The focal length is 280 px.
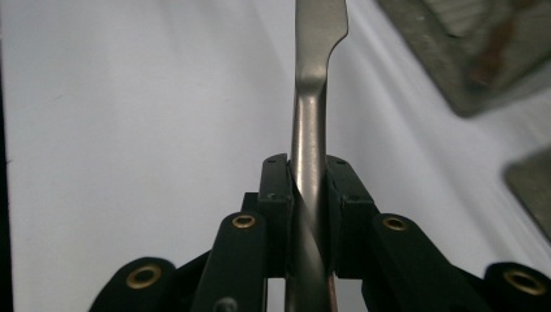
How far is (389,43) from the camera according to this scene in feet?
0.64

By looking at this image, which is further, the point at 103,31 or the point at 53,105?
the point at 103,31

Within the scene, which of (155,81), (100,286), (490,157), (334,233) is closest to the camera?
(334,233)

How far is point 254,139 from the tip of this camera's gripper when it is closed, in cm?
6.3

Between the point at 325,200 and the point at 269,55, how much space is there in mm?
136

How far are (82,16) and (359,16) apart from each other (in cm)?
20.4

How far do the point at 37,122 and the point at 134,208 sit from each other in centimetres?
8.9

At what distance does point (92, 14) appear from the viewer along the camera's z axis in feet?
0.68

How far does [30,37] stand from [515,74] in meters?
0.30

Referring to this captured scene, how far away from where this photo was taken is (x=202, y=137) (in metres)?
0.17

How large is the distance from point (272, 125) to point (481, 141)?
12.6 centimetres

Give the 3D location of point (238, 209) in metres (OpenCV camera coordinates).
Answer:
(-0.020, 0.029, 0.154)

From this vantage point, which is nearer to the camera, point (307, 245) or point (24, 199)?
point (307, 245)

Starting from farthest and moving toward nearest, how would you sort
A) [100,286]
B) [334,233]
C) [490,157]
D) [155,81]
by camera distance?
[155,81] → [490,157] → [100,286] → [334,233]

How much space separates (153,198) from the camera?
0.16m

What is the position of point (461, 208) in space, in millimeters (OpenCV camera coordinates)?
(102, 29, 154)

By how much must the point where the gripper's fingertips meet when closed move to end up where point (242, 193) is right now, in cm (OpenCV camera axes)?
(-2.7, 1.4, 4.5)

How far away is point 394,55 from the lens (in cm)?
19.2

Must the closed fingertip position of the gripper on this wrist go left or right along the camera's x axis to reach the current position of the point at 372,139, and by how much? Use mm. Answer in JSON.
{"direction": "right", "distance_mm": 49}

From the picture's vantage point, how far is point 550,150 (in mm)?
135

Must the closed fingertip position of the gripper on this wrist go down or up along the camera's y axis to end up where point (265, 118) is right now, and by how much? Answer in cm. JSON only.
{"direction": "up", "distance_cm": 2.9}

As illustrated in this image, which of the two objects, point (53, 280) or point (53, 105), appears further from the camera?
point (53, 105)

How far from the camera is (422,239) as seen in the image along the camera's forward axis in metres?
0.06

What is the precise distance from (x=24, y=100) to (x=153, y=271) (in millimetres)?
193

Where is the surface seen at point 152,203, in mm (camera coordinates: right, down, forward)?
(-68, 26, 155)

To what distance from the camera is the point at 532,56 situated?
0.13 metres

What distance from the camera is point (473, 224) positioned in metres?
0.15
